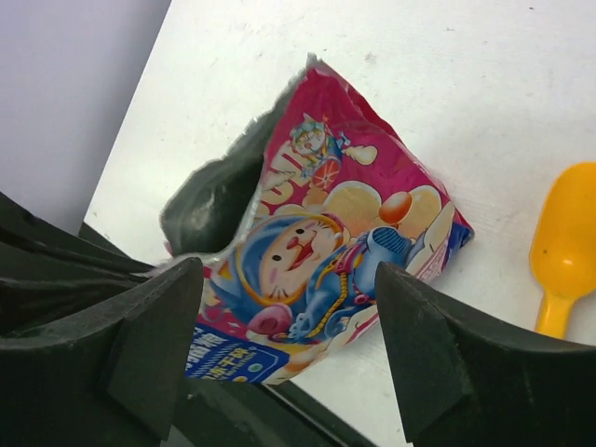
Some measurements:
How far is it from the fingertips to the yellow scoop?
31.2 cm
